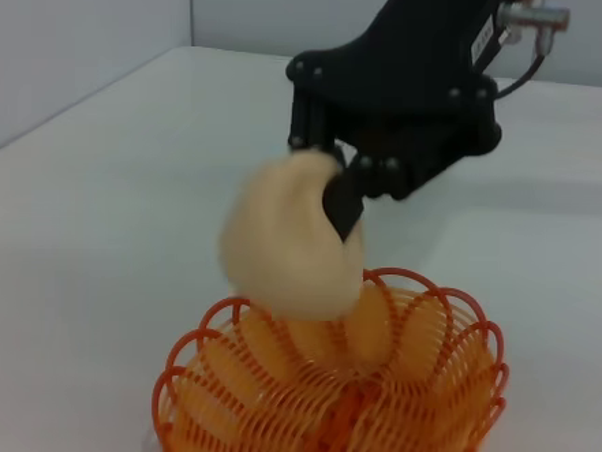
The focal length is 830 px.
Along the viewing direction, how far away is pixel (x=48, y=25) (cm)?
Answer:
63.7 centimeters
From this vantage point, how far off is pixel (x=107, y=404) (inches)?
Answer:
13.9 inches
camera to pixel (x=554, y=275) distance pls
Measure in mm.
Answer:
471 millimeters
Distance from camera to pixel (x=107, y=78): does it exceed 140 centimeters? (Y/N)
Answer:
N
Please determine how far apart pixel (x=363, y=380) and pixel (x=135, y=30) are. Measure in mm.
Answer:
503 millimeters
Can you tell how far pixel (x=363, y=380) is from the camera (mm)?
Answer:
370 millimeters
